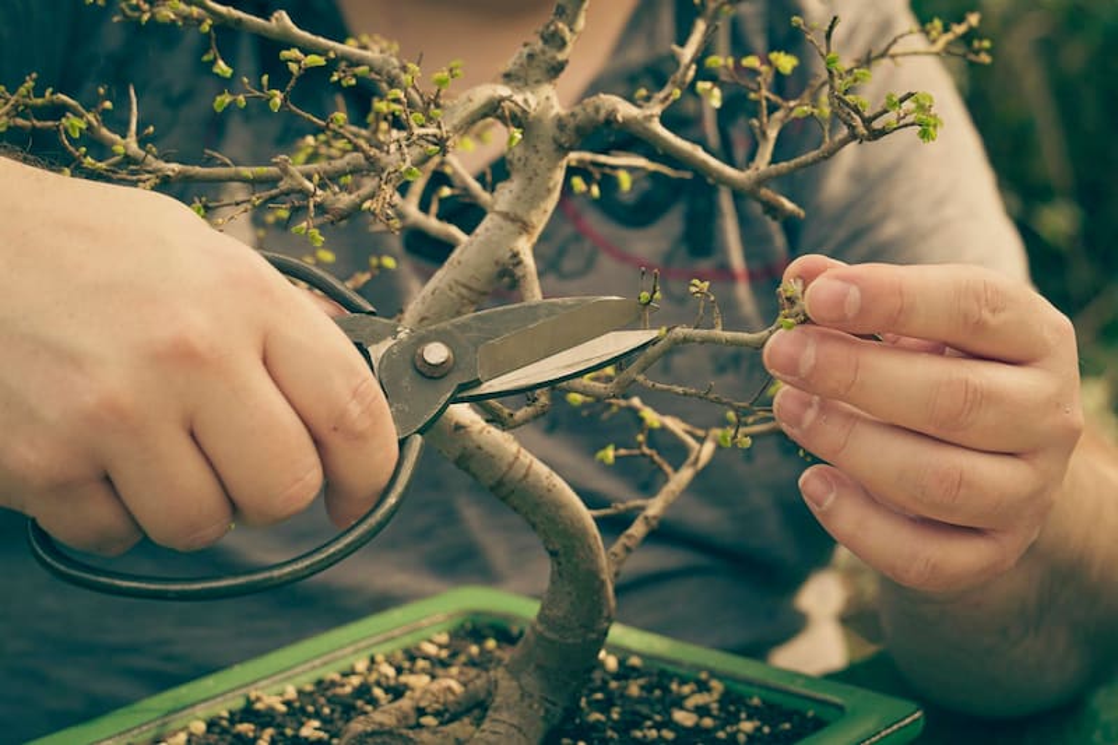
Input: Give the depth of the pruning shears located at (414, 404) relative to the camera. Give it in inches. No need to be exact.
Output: approx. 17 inches
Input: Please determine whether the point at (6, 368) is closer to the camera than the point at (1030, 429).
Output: yes
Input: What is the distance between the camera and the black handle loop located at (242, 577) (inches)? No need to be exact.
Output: approx. 16 inches
